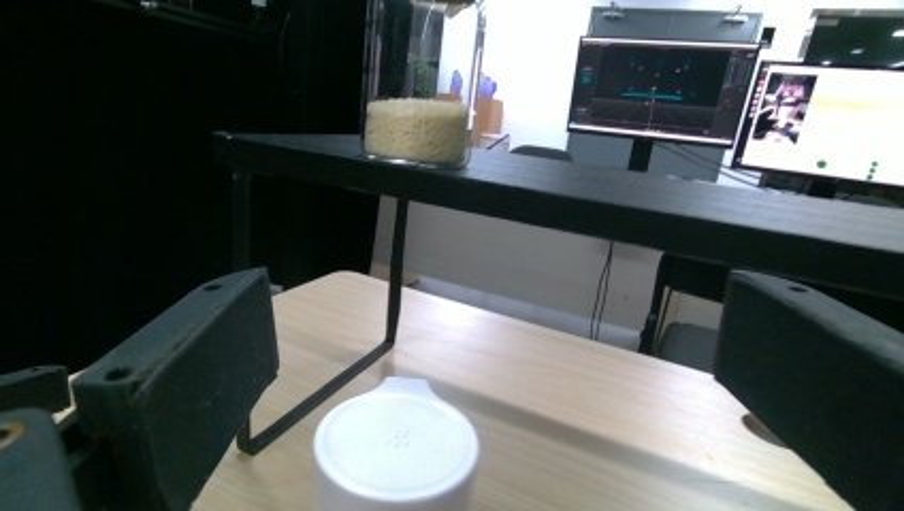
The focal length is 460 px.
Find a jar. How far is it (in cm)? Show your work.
Pixel: (425, 35)
Edge pixels: (366, 76), (474, 85)
Apparent size = √((474 − 366)² + (85 − 76)²) = 108 px
Actual size ≈ 5.3 cm
Distance from the camera = focal length × actual size ÷ apparent size = 460 × 5.3 ÷ 108 = 22.6 cm
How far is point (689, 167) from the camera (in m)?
1.923
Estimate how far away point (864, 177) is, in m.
1.426
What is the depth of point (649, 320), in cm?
101.4
